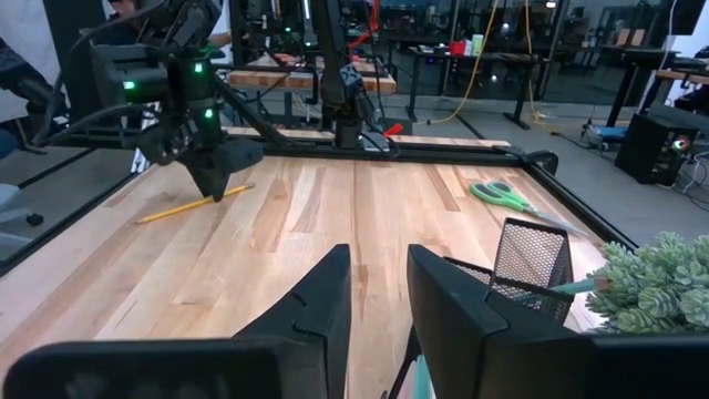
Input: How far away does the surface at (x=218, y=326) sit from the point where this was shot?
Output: Looks like 13.0 inches.
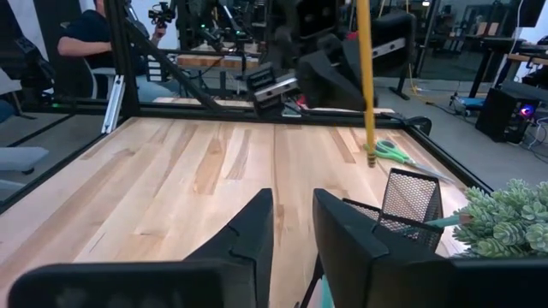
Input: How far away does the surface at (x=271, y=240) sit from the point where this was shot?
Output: Looks like 3.1 inches.
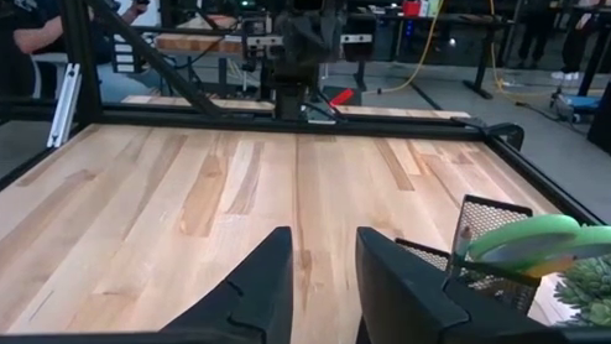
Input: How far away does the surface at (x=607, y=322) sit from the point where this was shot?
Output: Looks like 9.0 inches.
